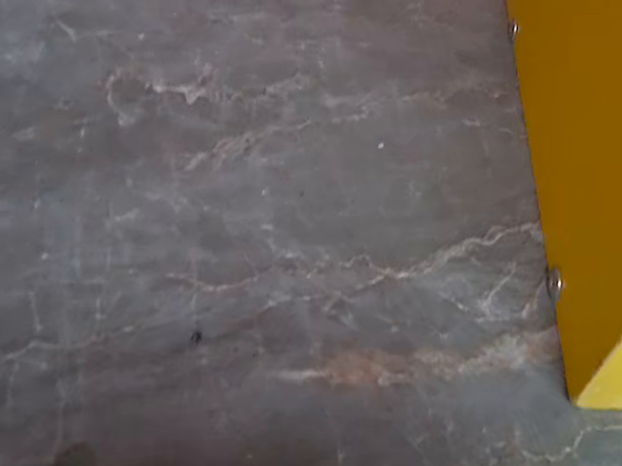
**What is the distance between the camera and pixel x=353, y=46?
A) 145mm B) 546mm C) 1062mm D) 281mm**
D

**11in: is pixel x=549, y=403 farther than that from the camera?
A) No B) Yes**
A

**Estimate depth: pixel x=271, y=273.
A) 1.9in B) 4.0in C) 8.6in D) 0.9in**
C

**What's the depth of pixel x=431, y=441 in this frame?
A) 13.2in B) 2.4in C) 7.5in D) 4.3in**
C

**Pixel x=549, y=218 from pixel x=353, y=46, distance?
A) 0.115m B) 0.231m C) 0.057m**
A

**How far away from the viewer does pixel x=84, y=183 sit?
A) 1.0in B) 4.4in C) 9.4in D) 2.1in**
C

